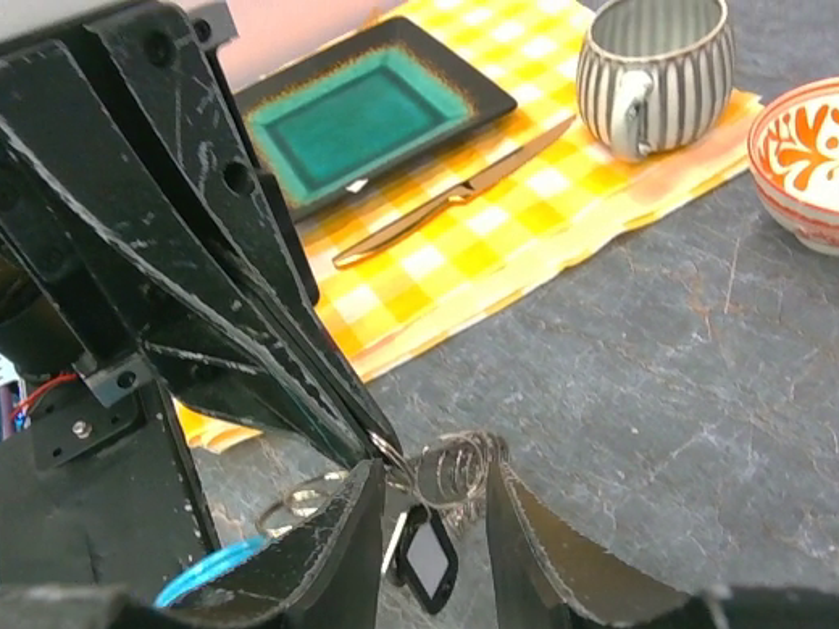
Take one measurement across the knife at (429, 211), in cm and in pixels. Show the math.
Actual span ≈ 19.5 cm
Opposite edges: (336, 266), (563, 133)
Span in the image = √((563 − 336)² + (266 − 133)²) = 263 px
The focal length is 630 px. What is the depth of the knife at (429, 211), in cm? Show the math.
Depth = focal length × actual span ÷ span in the image = 630 × 19.5 ÷ 263 = 46.7 cm
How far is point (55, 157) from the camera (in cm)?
13.7
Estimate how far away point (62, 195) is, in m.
0.140
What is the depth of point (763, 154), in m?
0.357
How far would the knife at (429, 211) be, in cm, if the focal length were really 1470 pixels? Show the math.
Depth = focal length × actual span ÷ span in the image = 1470 × 19.5 ÷ 263 = 109.0 cm
